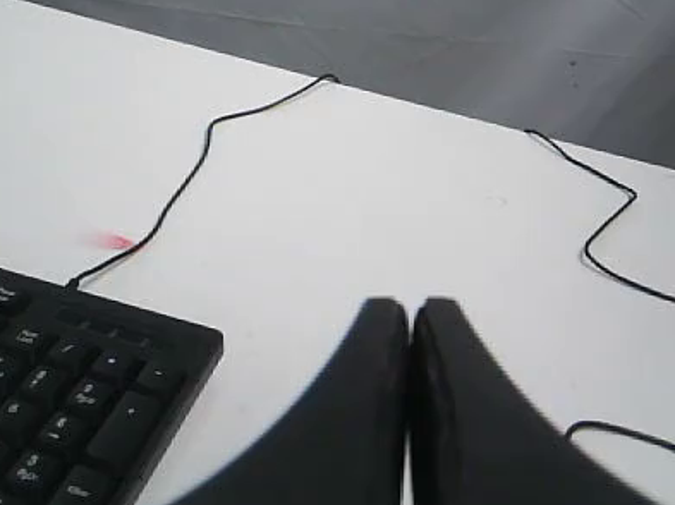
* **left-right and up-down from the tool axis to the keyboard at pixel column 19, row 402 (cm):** 14.5 to the left, 12.7 down
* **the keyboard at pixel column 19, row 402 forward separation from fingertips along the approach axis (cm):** 17.6
